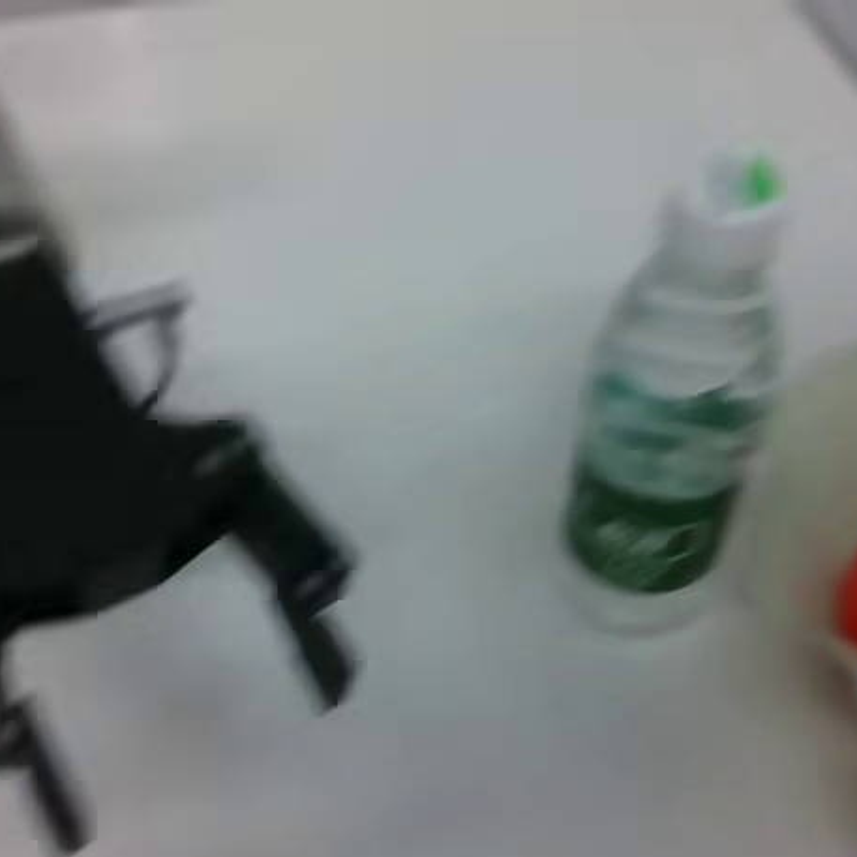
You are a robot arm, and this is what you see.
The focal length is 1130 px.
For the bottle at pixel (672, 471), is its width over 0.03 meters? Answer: yes
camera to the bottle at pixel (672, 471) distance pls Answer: In camera coordinates, the bottle at pixel (672, 471) has a depth of 0.353 meters.
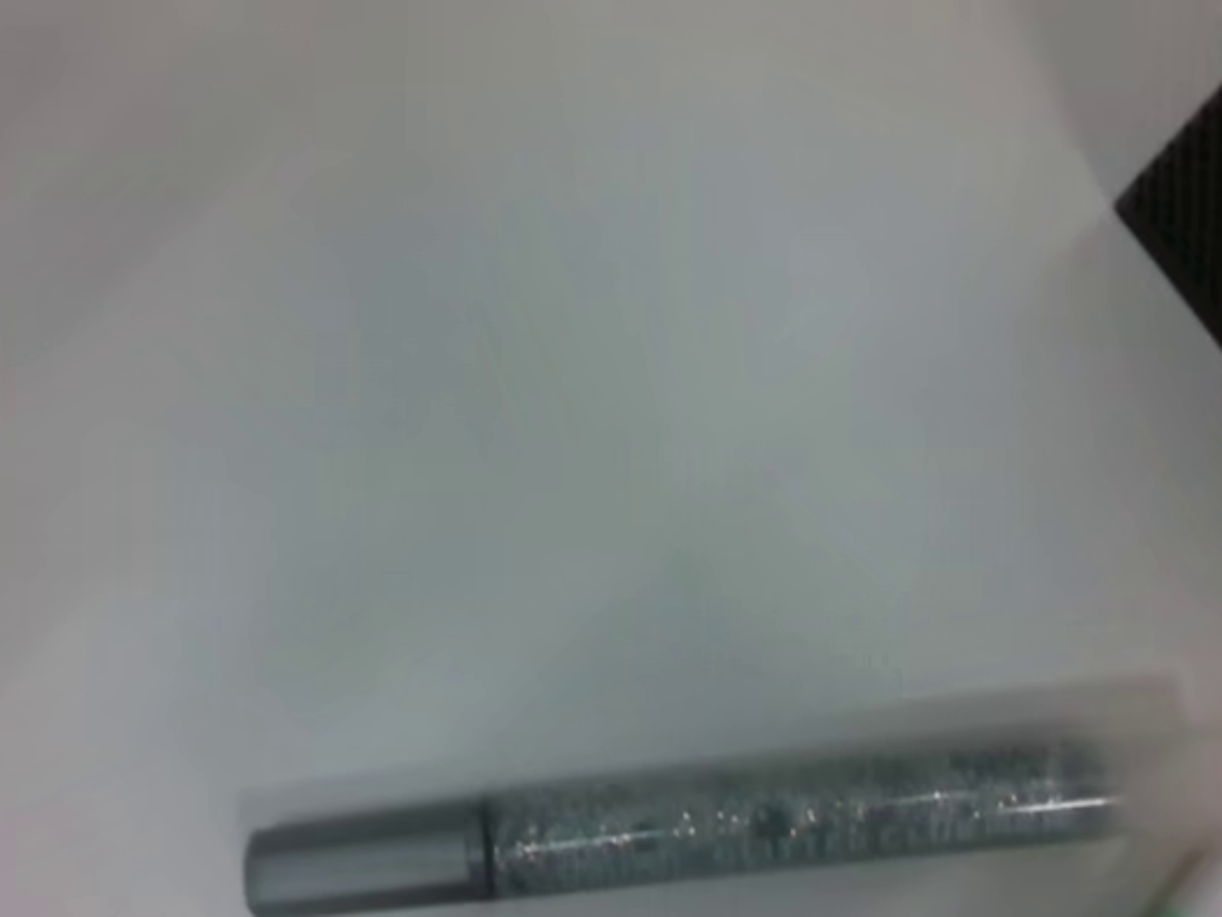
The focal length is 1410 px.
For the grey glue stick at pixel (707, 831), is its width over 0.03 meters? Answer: no
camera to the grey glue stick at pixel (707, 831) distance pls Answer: In camera coordinates, the grey glue stick at pixel (707, 831) has a depth of 0.187 meters.
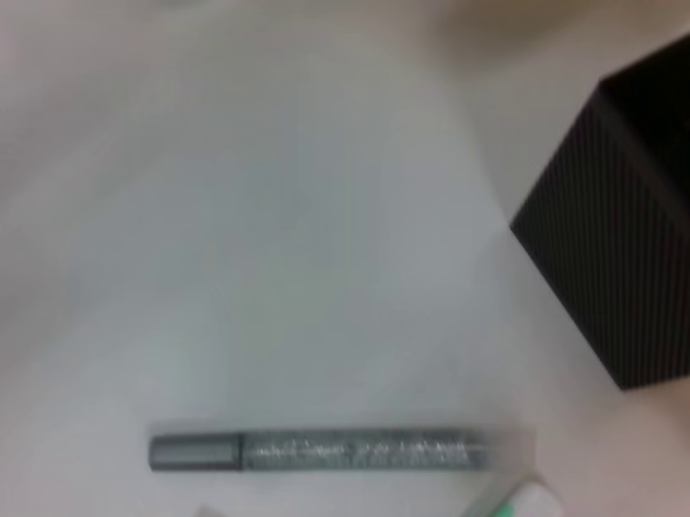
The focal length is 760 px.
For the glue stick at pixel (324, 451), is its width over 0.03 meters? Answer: no
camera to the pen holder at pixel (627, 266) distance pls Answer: In camera coordinates, the pen holder at pixel (627, 266) has a depth of 0.210 meters.
